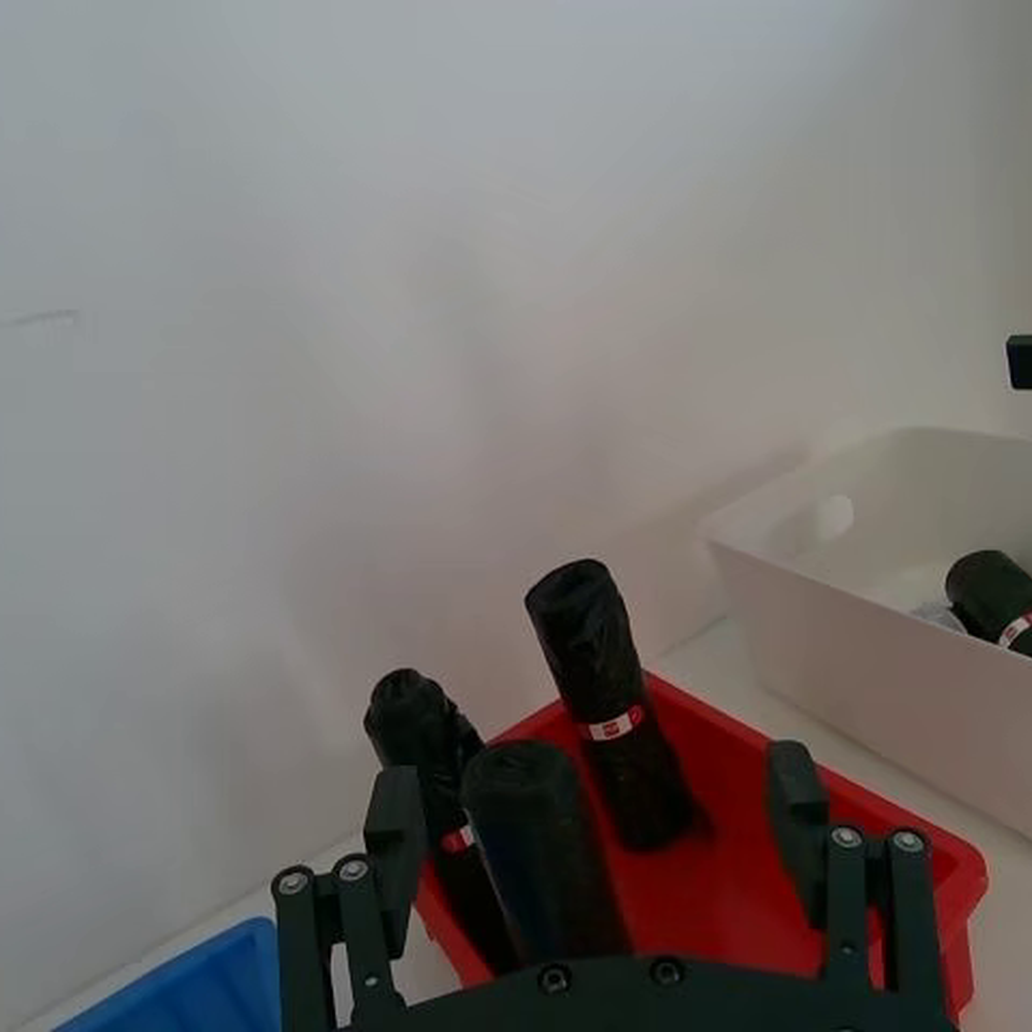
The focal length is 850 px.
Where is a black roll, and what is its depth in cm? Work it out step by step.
Position in the image: (523, 790)
Opposite edges: (491, 874), (596, 836)
Span in pixels = √((596 - 491)² + (874 - 836)²) = 112 px
Physical span ≈ 3.8 cm
Distance = focal length × physical span / span in pixels = 850 × 3.8 / 112 = 28.8 cm
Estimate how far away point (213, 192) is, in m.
0.44
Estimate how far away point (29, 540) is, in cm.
42.9
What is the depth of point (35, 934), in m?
0.47
